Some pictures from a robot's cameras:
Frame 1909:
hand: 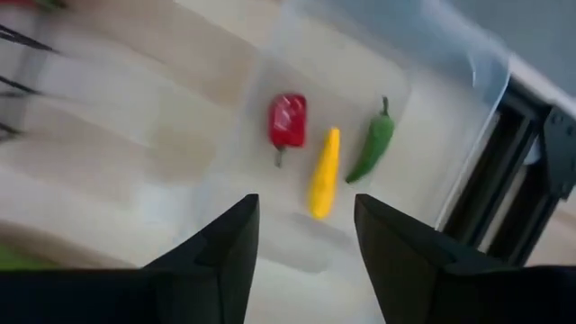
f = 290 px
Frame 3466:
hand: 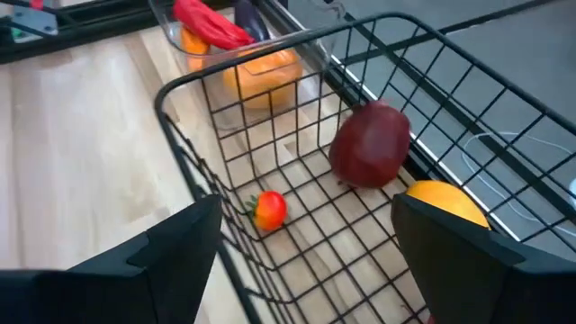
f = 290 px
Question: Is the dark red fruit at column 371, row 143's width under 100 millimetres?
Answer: Yes.

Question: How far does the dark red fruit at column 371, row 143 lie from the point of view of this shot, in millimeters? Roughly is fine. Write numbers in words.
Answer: Two hundred fifty-one millimetres.

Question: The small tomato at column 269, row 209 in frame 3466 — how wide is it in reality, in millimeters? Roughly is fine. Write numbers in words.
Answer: Thirty-two millimetres.

